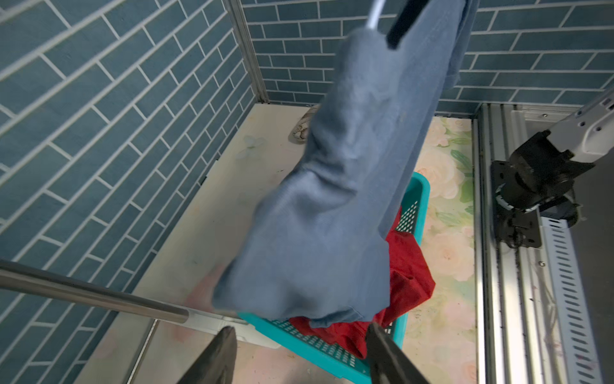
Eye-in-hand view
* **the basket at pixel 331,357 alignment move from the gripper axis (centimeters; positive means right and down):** +4, +21
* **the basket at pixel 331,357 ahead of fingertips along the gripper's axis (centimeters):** 11
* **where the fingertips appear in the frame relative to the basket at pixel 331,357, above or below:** above
